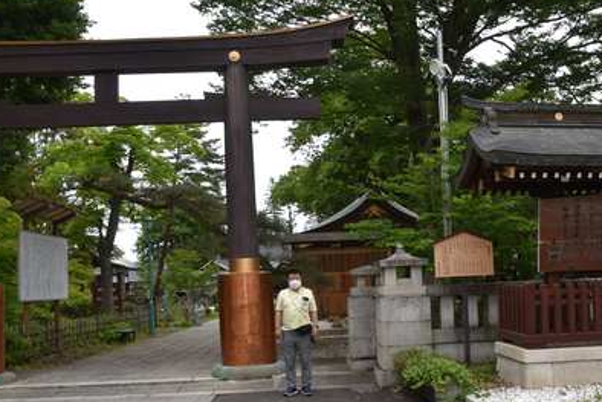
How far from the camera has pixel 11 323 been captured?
14.1 metres

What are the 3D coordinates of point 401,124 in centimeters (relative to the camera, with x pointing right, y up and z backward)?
(333, 253, -1850)

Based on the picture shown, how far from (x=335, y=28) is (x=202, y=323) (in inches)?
957

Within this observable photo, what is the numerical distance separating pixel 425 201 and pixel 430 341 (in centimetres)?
358

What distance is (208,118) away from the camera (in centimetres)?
1133

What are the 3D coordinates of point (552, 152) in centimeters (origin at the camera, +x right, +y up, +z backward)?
(371, 73, -798)

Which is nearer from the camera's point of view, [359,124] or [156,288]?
[359,124]

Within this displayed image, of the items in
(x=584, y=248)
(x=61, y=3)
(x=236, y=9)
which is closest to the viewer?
(x=584, y=248)

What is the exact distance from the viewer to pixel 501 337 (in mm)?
8717

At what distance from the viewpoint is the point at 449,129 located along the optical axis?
1111cm

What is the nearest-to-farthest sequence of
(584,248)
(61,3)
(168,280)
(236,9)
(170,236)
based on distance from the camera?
(584,248) → (61,3) → (236,9) → (170,236) → (168,280)

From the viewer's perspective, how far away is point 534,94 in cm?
1647

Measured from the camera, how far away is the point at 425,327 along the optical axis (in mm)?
9033

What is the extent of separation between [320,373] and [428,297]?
2.80 meters

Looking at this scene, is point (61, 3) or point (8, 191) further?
point (8, 191)

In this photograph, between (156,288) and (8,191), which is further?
(156,288)

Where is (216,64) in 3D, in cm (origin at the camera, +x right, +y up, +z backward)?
(-164, 267, -1150)

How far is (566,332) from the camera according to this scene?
7781mm

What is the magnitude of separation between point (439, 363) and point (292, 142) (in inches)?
748

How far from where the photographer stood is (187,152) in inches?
1408

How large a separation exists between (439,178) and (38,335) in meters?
10.3

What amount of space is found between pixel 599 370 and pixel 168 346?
44.2 feet

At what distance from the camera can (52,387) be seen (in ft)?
34.6
